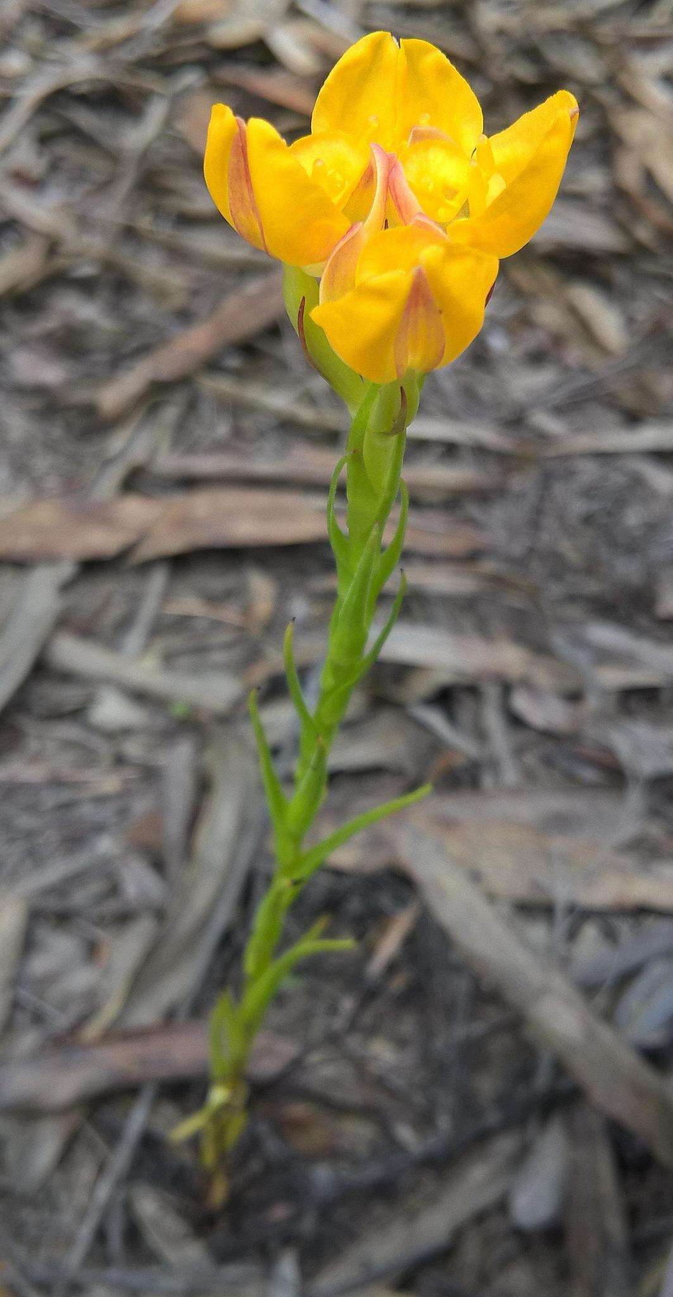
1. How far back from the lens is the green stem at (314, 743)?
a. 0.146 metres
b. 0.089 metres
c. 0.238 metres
a. 0.146 metres
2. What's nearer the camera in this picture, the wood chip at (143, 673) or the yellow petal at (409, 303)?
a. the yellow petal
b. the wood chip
a. the yellow petal
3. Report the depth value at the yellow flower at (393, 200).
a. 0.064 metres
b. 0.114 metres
b. 0.114 metres
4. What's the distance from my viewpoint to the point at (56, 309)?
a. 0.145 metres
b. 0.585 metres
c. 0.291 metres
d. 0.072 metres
c. 0.291 metres
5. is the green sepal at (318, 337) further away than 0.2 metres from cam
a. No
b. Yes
a. No
